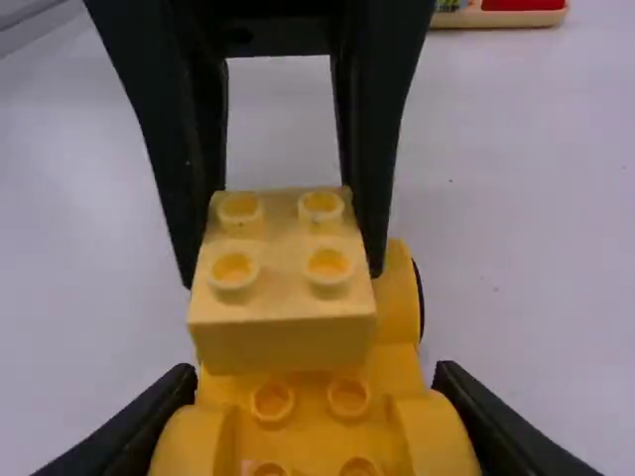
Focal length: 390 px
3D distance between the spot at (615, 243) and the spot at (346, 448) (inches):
5
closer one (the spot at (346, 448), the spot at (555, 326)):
spot at (346, 448)
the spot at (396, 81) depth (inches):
3
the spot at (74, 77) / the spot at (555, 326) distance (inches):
14
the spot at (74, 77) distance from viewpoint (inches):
11
